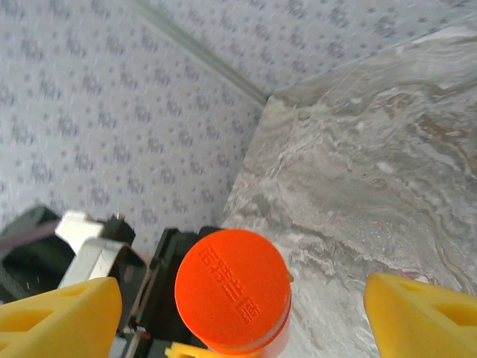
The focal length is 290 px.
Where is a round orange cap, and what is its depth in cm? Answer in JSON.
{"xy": [232, 281], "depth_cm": 12.4}
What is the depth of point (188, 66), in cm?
81.3
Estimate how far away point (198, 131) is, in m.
0.831
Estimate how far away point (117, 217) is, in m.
0.176
